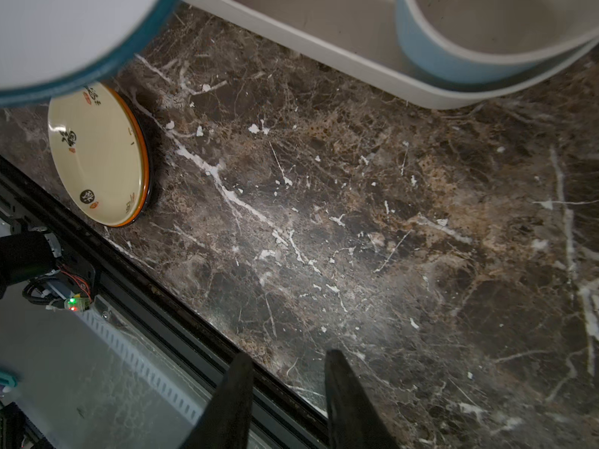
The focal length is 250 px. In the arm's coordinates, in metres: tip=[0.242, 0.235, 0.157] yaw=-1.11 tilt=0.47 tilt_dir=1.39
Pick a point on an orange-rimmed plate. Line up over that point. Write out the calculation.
Orange-rimmed plate: at (97, 145)
Where the gripper would land: (347, 250)
Offset right in the picture ≈ -0.294 m
Offset up in the picture ≈ 0.092 m
Picture right, in the arm's axes = (cos(yaw), sin(yaw)) = (cos(-1.11), sin(-1.11)) = (0.445, -0.896)
Picture up, in the arm's axes = (-sin(yaw), cos(yaw)) = (0.896, 0.445)
Move = offset right × picture right + offset up × picture up = -0.294 × (0.445, -0.896) + 0.092 × (0.896, 0.445) = (-0.048, 0.304) m
New position = tip + move = (0.242, 0.235) + (-0.048, 0.304) = (0.194, 0.539) m
Distance to move = √((-0.048)² + 0.304²) = 0.308 m
Lined up before the move (within 0.02 m)? 0.308 ≥ 0.02, so no
